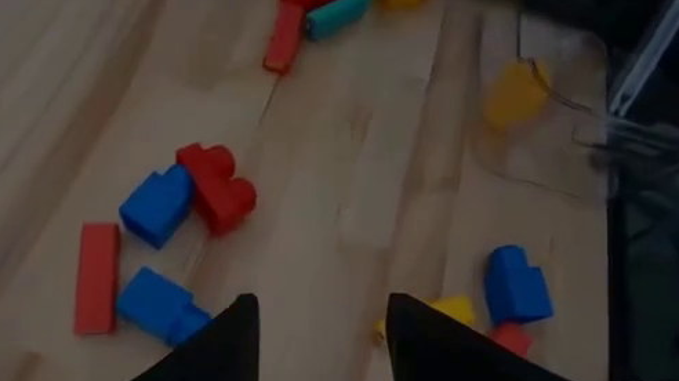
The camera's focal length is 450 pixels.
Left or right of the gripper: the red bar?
left

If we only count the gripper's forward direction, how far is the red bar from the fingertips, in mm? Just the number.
175

